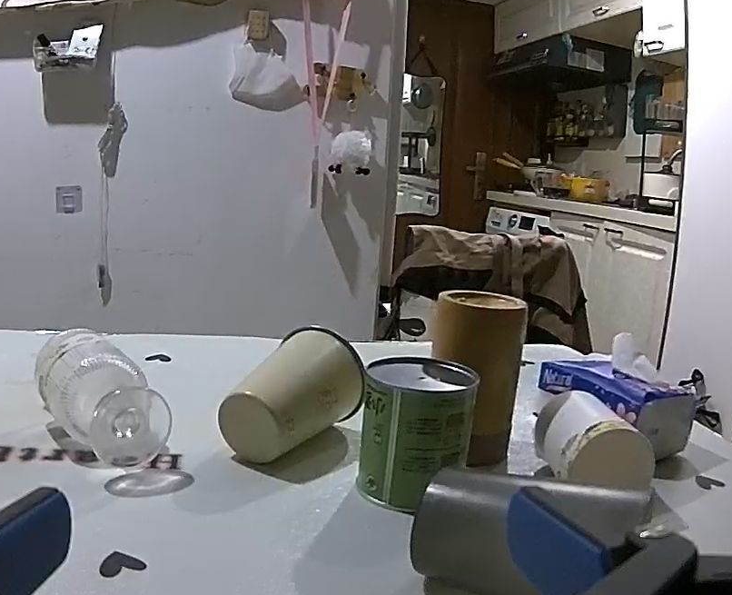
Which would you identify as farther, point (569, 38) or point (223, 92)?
point (569, 38)

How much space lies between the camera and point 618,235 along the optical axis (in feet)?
7.617

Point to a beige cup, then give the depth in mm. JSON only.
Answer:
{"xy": [290, 400], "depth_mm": 456}

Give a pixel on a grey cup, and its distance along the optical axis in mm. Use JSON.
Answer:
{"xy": [471, 540], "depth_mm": 308}

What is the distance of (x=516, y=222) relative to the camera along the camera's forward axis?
308.0 cm

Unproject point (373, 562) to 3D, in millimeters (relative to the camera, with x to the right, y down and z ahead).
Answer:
(6, 144, 349)

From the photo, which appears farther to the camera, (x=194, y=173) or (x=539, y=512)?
(x=194, y=173)

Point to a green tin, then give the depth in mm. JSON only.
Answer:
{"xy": [417, 431], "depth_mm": 400}

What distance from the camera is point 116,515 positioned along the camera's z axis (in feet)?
1.199

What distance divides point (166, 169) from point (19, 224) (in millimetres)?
331

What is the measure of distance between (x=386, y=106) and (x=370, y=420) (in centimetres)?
105.3

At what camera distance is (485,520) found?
1.004ft

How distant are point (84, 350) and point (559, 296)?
3.925 feet

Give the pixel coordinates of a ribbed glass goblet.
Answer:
(99, 395)

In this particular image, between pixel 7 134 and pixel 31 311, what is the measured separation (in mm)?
374

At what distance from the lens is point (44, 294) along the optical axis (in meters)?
1.290

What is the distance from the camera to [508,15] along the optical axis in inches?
129.93

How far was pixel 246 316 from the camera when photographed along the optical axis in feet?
4.546

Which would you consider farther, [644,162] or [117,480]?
[644,162]

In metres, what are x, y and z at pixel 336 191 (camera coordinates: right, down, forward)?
(-0.059, -0.218, 1.377)

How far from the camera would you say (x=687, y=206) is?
1934 mm

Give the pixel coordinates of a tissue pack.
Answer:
[617,395]

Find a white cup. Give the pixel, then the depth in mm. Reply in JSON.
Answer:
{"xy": [594, 450], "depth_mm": 399}
